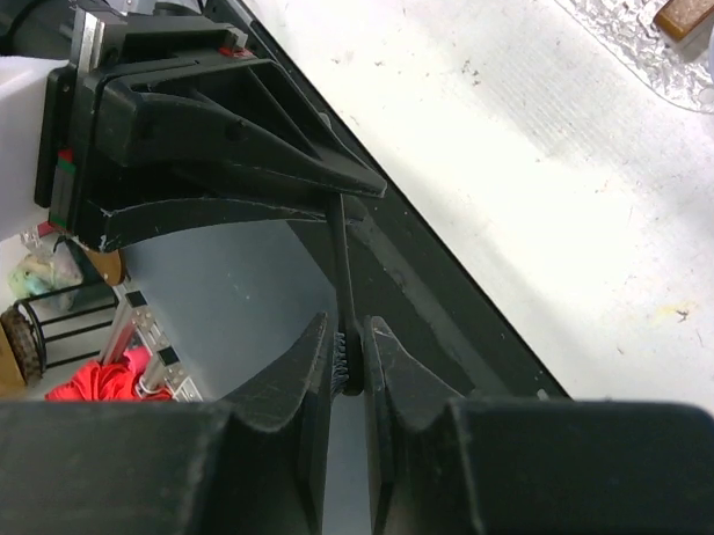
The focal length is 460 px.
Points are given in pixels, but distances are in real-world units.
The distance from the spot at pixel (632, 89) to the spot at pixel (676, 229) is 10cm.
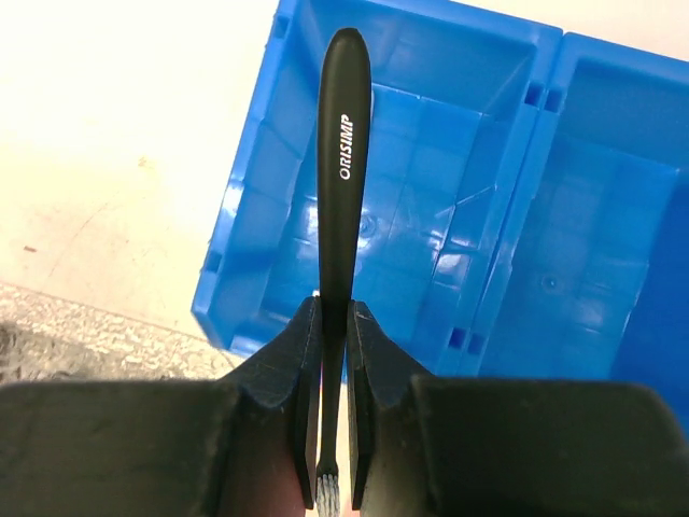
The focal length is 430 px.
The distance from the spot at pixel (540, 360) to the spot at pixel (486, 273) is 15cm.
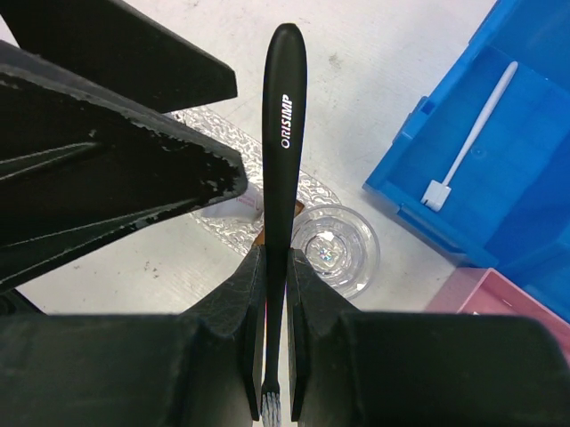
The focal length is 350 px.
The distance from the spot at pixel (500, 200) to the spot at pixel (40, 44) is 40cm.
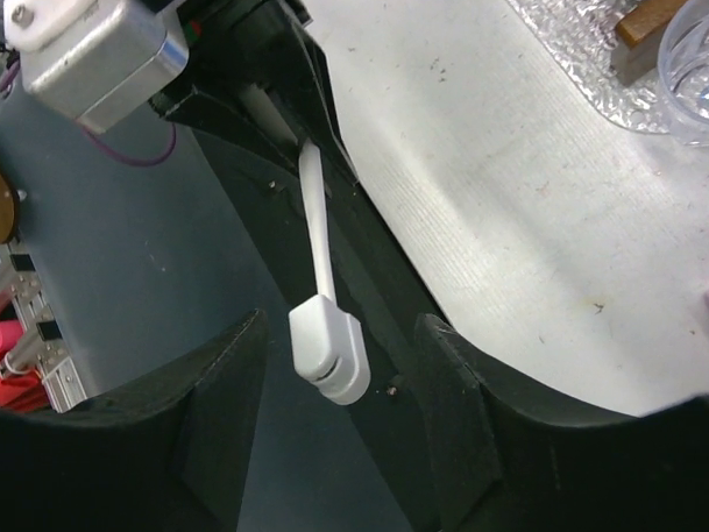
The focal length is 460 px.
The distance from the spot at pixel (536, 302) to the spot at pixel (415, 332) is 11cm.
